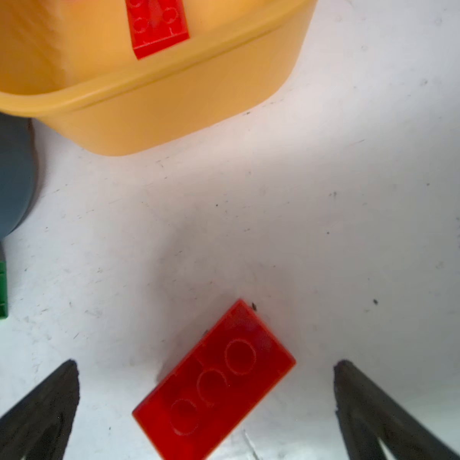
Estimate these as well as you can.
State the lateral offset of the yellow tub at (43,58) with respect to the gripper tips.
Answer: Left by 9.5 cm
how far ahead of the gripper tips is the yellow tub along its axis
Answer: Roughly 11.8 cm
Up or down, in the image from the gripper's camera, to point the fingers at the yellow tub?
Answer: Up
